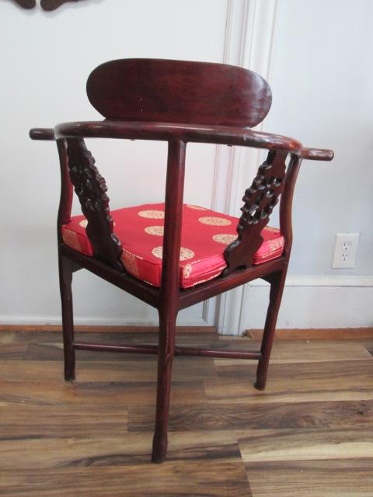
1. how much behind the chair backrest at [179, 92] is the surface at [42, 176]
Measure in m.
0.753 m
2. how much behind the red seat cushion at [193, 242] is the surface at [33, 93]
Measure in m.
0.377 m
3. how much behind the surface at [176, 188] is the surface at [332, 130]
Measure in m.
0.726 m
